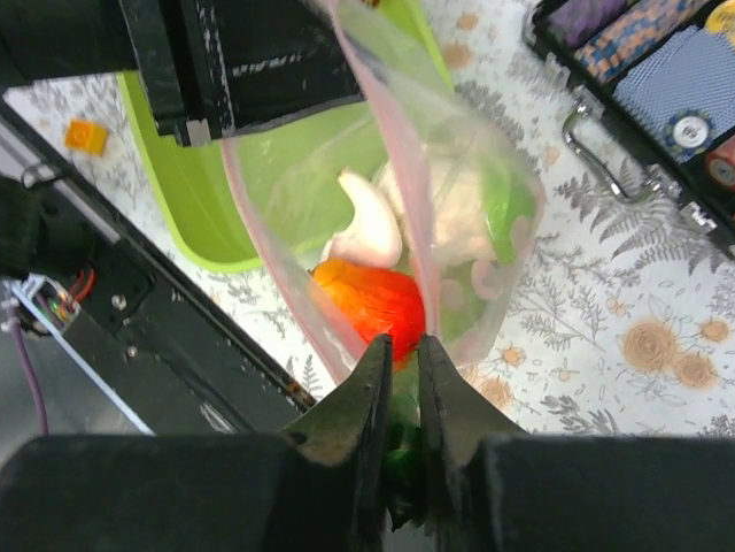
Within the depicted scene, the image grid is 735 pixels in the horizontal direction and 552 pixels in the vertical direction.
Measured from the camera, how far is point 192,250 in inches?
17.51

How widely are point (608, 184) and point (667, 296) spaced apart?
0.11 m

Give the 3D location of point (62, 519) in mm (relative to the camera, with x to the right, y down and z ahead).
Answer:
(-19, 15, 32)

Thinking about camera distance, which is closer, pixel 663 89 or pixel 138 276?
pixel 663 89

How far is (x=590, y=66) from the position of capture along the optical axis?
41.3cm

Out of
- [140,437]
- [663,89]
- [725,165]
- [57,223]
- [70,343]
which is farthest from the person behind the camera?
[70,343]

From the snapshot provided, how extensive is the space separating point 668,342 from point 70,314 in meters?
0.60

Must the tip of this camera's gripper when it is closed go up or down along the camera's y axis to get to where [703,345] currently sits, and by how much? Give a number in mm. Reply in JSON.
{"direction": "down", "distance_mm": 40}

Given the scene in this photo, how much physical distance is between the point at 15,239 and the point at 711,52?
623 mm

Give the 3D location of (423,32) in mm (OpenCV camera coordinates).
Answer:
(47, -205, 417)

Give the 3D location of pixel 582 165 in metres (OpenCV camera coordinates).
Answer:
(0.201, -0.103, 0.447)

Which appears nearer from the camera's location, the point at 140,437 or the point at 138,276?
the point at 140,437

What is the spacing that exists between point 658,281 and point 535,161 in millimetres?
155

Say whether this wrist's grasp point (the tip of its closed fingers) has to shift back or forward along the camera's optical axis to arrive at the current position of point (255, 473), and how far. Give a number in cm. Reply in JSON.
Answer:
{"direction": "back", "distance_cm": 11.6}

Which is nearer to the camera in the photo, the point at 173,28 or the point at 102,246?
the point at 173,28

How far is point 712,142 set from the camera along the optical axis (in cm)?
40.0

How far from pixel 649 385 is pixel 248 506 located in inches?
18.08

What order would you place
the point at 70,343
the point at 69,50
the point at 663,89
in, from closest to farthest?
the point at 69,50 < the point at 663,89 < the point at 70,343

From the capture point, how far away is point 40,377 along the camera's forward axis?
0.56 meters

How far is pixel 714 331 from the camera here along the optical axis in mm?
400

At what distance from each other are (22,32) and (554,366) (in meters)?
0.41

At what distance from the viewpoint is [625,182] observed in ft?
1.43

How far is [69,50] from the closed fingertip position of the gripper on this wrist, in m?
0.14

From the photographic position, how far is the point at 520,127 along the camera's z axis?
46.7 cm

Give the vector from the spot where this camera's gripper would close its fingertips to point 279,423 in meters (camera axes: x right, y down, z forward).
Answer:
(-0.096, 0.122, 0.336)

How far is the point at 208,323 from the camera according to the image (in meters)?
0.52

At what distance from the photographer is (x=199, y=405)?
19.94 inches
